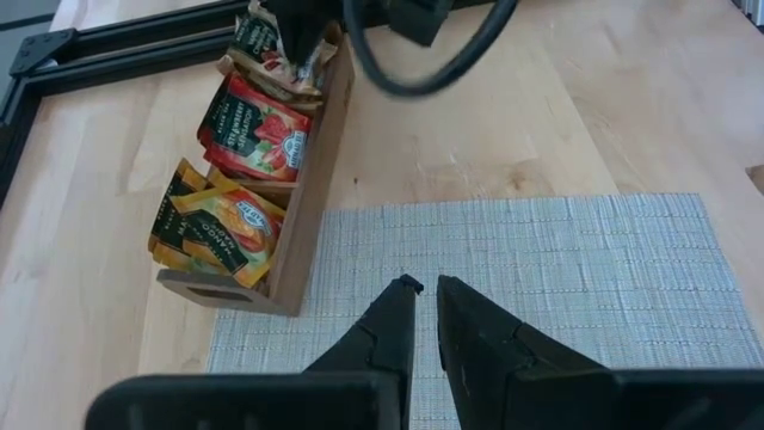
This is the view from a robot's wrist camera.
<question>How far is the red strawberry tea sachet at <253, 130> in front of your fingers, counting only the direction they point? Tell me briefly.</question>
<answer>About 0.187 m along the axis.</answer>
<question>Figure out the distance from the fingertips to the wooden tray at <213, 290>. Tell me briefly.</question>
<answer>Estimated at 0.177 m.</answer>
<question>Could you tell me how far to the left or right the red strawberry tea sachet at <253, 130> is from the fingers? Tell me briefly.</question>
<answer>Should be 0.106 m left.</answer>
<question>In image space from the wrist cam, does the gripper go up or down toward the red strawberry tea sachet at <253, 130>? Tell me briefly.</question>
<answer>Camera frame says up.</answer>
